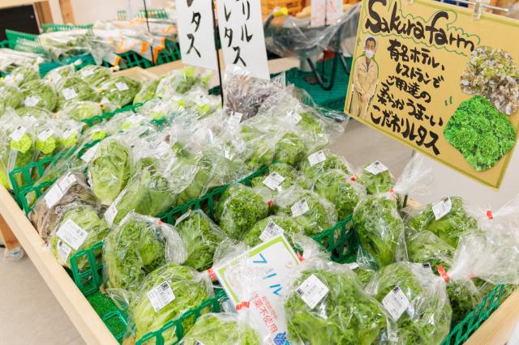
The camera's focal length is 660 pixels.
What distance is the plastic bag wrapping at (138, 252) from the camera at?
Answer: approx. 1.61 m
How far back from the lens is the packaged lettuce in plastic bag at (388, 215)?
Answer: approx. 1.62 m
